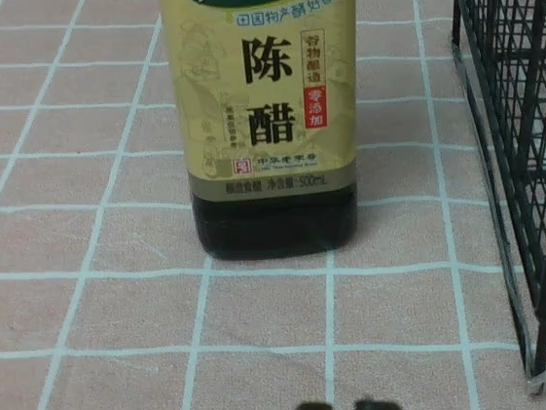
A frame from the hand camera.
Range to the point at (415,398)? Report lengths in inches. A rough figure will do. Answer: 12 in.
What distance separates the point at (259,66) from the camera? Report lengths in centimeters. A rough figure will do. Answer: 30 cm.
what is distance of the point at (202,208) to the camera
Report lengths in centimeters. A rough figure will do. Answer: 34 cm.
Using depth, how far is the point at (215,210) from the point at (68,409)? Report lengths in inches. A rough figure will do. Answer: 4 in.
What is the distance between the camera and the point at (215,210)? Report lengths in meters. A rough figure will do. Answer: 0.34 m.
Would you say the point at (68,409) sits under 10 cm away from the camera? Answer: Nope.
